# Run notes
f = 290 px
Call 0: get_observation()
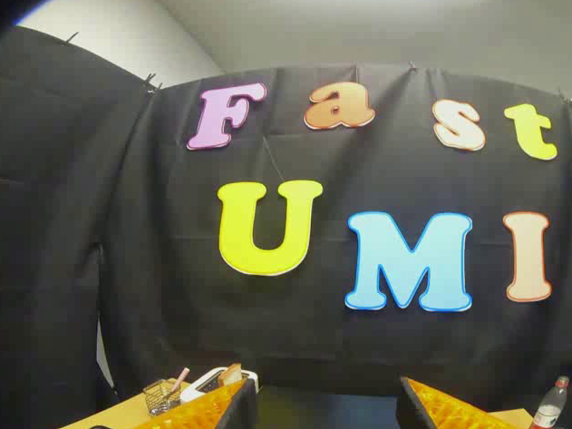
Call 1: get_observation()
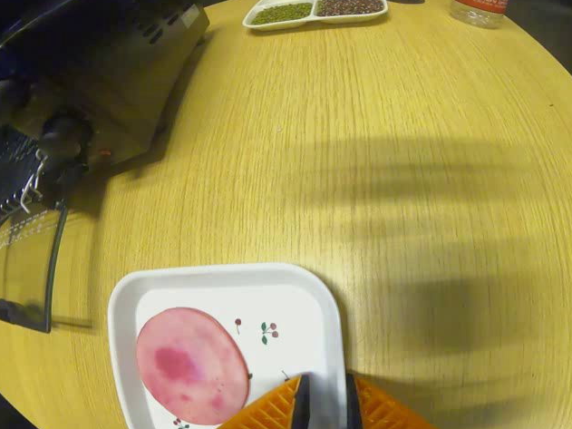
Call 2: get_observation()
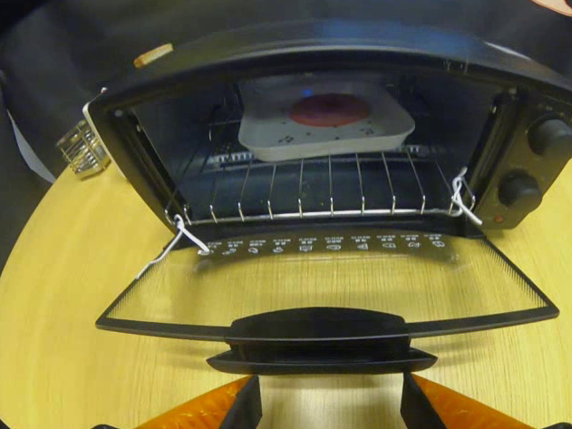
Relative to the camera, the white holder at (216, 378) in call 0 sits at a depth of 56.2 cm.
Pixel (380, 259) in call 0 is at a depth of 74.2 cm.
